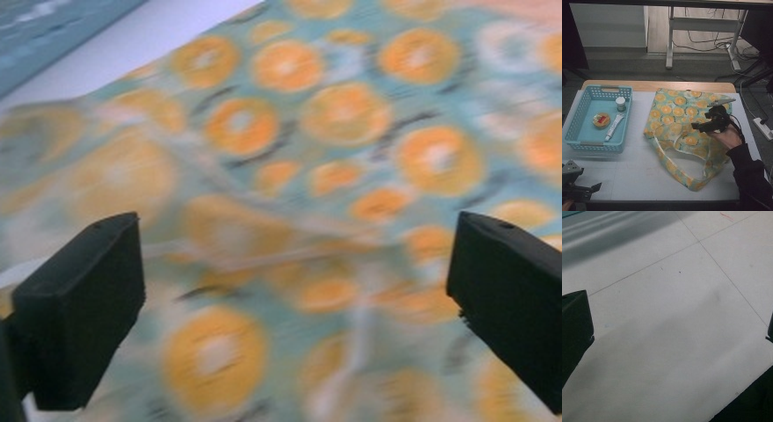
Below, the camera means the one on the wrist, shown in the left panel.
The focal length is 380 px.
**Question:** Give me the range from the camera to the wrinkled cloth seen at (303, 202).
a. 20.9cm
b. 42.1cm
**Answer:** a

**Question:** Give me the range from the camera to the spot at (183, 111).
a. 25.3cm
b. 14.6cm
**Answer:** a

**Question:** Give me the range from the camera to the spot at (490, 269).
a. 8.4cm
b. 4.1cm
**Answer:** a

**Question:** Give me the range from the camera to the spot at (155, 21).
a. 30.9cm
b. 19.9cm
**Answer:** a

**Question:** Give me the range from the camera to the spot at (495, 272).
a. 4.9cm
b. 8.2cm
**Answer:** b

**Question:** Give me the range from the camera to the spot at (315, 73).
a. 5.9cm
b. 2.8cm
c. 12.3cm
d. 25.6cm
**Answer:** d

